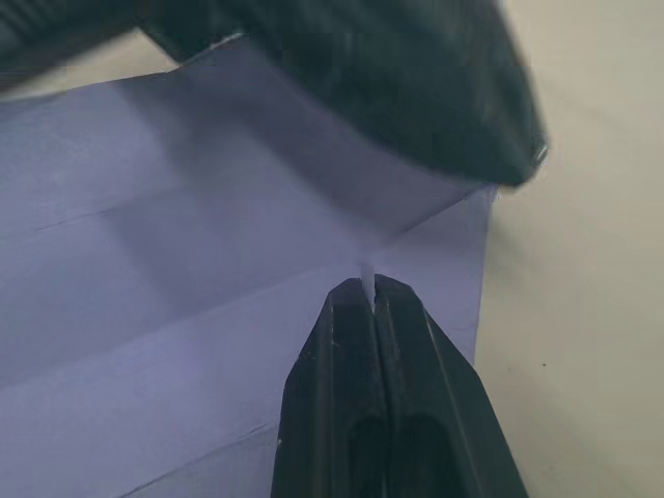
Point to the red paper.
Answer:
Not in the image.
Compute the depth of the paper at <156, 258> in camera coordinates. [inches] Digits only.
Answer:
4.1
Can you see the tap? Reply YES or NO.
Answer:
NO.
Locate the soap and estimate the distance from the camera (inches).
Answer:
No soap visible.
